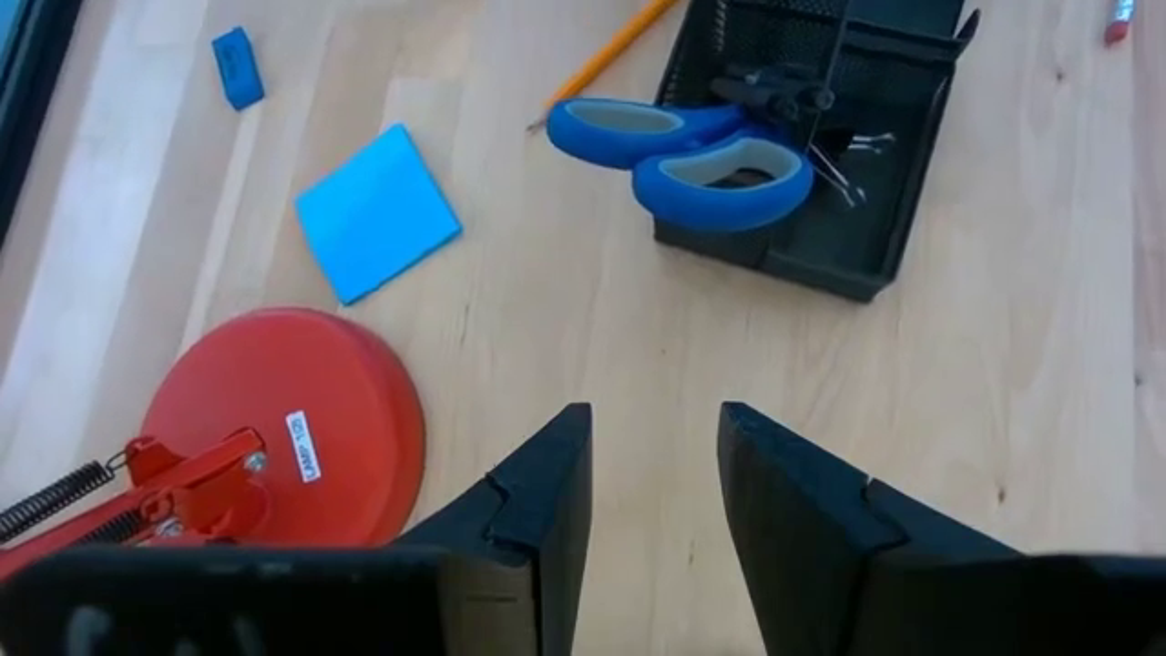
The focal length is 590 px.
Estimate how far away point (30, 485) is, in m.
0.332
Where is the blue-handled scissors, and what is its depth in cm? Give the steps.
Pixel: (625, 133)
Edges: (591, 162), (813, 171)
Size in pixels = sqrt((813 - 591)^2 + (171 - 162)^2) = 222 px
True size ≈ 6.4 cm
Depth = focal length * true size / size in pixels = 590 * 6.4 / 222 = 17.0 cm
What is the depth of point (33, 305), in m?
0.359
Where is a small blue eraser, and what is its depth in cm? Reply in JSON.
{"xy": [232, 44], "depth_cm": 36.5}
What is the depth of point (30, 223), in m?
0.374
